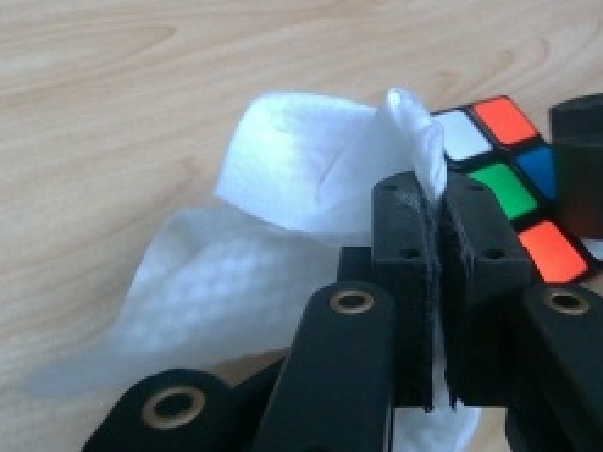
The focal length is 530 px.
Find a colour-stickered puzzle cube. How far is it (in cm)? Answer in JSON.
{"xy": [499, 150], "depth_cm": 13.6}
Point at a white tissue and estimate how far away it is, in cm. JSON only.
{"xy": [240, 260], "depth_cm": 11.7}
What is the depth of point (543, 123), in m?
0.247
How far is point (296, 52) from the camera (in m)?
0.219
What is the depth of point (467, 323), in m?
0.078
